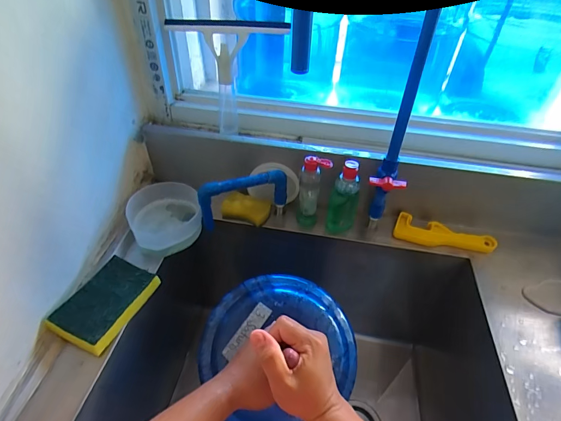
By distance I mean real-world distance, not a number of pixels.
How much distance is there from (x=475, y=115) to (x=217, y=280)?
87.1 cm

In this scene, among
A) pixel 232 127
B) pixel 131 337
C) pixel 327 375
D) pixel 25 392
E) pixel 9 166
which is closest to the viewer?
pixel 327 375

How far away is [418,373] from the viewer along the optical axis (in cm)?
87.4

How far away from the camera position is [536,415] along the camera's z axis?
484 millimetres

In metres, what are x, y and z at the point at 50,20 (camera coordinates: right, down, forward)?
(-0.325, -0.267, 0.481)

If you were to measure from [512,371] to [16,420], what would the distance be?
0.716 meters

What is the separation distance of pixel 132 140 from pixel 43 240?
306mm

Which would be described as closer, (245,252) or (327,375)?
(327,375)

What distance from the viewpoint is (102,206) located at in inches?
25.27

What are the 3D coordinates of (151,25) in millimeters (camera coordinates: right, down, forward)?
(-252, -362, 666)

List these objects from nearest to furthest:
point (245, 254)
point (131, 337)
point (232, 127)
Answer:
point (131, 337)
point (232, 127)
point (245, 254)

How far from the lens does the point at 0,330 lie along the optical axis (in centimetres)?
44.5

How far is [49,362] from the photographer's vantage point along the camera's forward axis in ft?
1.669

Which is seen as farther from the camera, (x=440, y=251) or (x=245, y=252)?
(x=245, y=252)

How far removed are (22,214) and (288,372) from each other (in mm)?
407

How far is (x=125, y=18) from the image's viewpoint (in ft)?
2.182

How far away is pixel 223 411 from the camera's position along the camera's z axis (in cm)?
37.9

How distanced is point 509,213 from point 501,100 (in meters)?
0.278

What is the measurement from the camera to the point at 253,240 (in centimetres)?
113.3

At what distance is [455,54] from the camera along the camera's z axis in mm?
806

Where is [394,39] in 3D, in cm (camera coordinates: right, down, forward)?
(26.9, -40.1, 80.0)

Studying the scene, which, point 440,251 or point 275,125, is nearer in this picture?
point 440,251

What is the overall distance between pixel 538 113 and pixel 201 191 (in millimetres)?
791
